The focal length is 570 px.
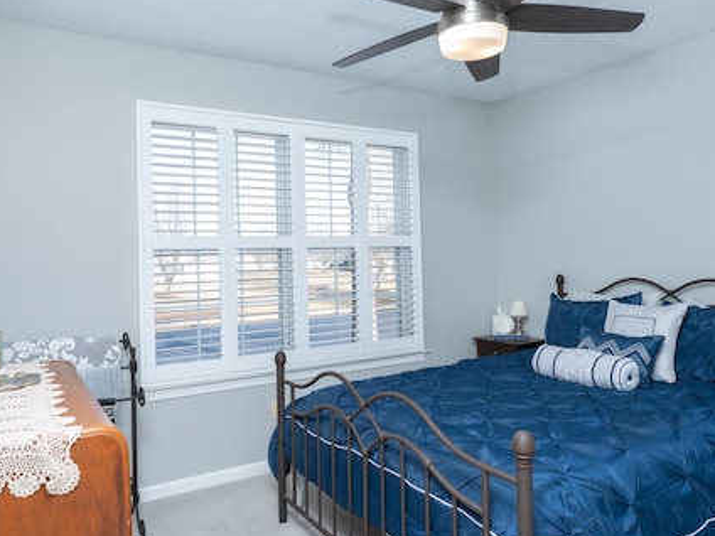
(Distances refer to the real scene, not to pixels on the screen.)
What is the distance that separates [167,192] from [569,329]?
2564 mm

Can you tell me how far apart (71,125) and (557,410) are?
2940 mm

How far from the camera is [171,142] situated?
3528mm

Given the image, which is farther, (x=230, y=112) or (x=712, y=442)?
(x=230, y=112)

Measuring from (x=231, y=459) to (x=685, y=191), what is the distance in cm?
326

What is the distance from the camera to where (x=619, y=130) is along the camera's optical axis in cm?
374

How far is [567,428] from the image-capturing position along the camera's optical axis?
2.16m

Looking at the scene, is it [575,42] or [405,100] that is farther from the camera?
[405,100]

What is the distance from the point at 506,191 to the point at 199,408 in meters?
2.85

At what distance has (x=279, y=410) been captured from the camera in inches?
118

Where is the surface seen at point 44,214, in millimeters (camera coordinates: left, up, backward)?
(1677, 289, -3229)

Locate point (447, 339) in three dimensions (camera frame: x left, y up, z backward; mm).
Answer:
(-723, -566, -4529)

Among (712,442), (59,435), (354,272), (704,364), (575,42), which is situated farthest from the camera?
(354,272)

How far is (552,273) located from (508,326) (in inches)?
21.2

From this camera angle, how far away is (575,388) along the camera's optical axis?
278 cm

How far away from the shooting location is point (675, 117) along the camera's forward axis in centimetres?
341

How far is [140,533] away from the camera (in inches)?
117

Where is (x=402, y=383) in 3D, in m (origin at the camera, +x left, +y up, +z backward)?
(-0.24, -0.61, -3.07)

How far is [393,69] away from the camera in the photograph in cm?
389

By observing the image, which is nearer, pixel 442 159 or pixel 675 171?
pixel 675 171

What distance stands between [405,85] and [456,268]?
1473 mm

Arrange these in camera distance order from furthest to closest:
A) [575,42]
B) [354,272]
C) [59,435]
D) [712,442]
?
[354,272]
[575,42]
[712,442]
[59,435]

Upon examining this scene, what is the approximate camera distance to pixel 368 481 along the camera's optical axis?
232 cm
